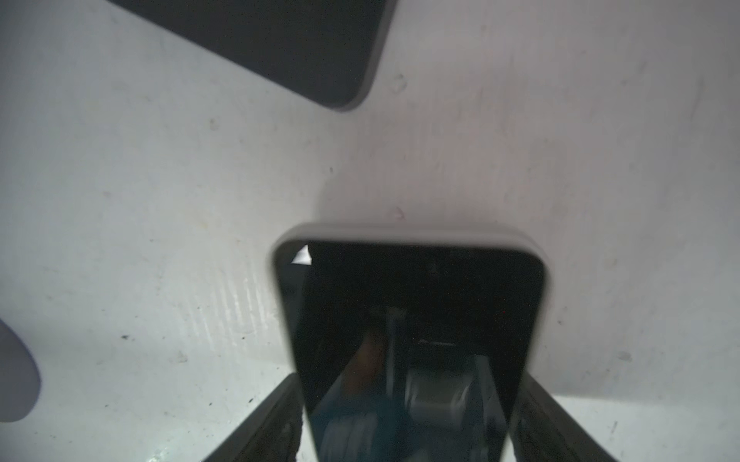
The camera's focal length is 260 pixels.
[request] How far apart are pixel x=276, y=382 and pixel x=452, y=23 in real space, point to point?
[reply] roughly 12.9cm
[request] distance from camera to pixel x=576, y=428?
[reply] roughly 6.1cm
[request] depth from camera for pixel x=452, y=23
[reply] roughly 6.3cm
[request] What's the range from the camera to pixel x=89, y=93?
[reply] roughly 7.6cm
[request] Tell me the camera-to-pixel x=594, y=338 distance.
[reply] roughly 8.7cm
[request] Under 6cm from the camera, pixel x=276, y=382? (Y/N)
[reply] N
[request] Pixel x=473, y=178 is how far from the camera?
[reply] roughly 7.5cm
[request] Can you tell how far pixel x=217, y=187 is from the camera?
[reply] roughly 8.2cm
